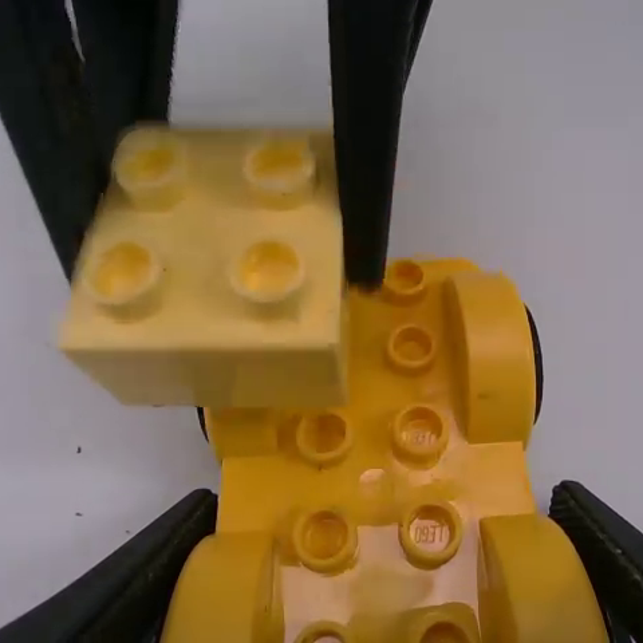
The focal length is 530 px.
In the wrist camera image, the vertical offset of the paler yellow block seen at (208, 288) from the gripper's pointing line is 5.0 centimeters up.
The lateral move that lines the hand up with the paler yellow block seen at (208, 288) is 2.1 centimeters to the left.
